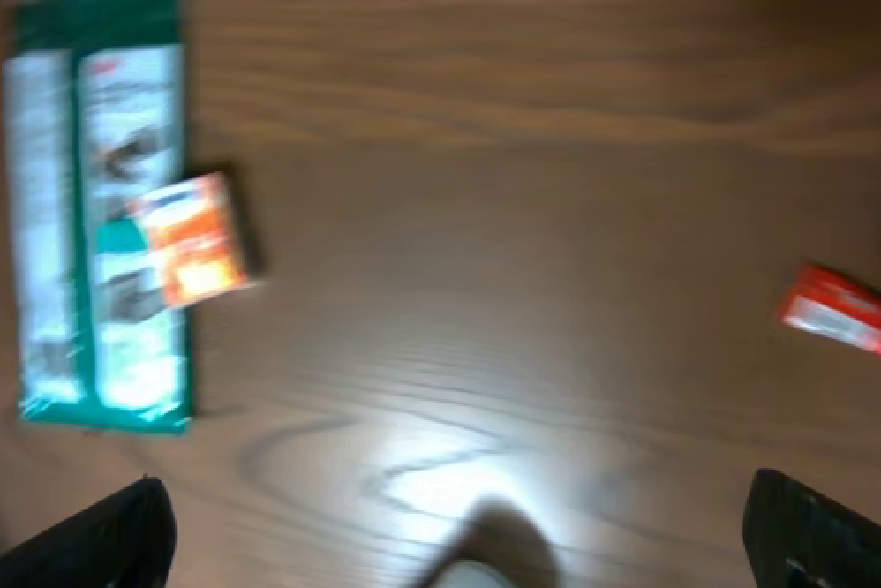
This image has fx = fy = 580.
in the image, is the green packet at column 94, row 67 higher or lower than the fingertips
higher

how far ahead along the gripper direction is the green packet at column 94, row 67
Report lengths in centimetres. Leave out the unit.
34.0

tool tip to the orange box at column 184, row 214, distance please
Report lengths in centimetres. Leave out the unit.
31.8

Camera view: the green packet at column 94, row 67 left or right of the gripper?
left

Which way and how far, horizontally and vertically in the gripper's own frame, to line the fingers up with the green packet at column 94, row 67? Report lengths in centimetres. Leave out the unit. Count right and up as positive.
[-23.9, 6.4]

